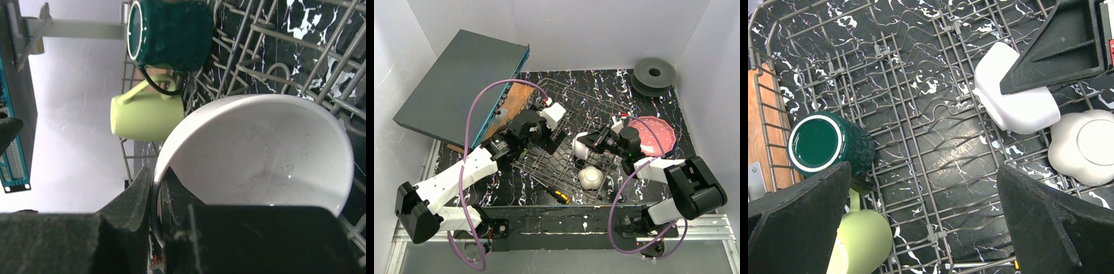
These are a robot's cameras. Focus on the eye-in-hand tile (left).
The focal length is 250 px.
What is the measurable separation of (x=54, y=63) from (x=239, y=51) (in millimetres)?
598

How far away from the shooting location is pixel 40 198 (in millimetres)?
741

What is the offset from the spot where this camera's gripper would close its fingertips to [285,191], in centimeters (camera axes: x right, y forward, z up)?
(8.7, 1.6, -1.6)

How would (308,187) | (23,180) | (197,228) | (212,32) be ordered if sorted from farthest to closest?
(23,180)
(212,32)
(308,187)
(197,228)

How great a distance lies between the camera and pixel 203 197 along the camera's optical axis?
163 millimetres

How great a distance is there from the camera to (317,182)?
15.1 cm

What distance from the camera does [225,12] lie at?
0.292 m

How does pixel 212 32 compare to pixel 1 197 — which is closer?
pixel 212 32

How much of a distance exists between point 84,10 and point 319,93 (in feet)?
2.276

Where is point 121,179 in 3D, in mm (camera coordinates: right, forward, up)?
(-215, 836, -145)

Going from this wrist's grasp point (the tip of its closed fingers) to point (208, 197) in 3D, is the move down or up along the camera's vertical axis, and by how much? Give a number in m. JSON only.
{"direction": "down", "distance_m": 0.020}

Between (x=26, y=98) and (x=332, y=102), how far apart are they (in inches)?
20.42

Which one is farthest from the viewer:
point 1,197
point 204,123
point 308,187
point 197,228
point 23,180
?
point 1,197

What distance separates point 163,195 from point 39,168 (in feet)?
2.500

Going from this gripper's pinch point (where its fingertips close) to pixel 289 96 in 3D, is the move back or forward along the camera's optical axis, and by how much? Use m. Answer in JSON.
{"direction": "back", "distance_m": 0.029}

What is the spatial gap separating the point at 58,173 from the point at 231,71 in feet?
2.208

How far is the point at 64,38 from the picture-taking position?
0.671 m

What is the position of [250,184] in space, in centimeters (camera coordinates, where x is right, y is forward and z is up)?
(4.5, 17.0, -3.2)

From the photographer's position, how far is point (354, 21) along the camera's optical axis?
0.168m

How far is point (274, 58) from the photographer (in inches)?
8.99

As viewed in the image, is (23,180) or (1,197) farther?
(1,197)

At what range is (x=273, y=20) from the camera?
229 millimetres

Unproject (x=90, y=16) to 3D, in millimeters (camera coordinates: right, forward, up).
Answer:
(-265, 683, 344)

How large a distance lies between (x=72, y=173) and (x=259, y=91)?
69.2 cm

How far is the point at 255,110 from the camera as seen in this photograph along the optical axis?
0.456 feet

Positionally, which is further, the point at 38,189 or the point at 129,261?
the point at 38,189

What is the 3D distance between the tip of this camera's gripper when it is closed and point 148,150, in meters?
0.462
